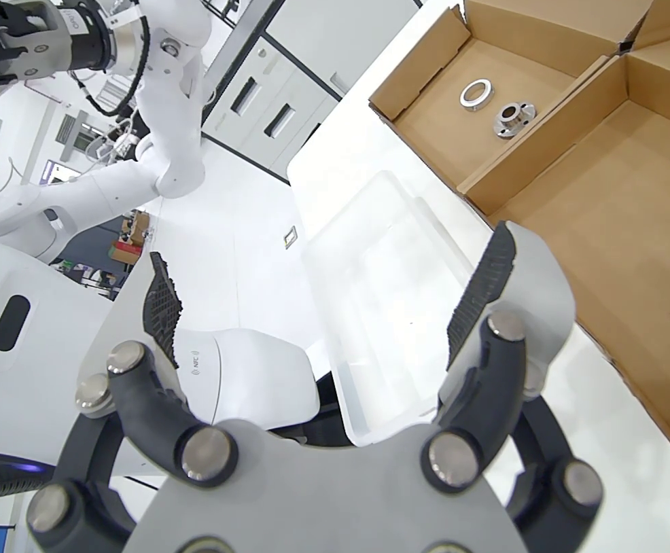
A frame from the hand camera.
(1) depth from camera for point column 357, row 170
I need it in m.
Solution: 0.665
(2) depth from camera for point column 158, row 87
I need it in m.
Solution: 0.360
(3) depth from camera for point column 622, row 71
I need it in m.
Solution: 0.301
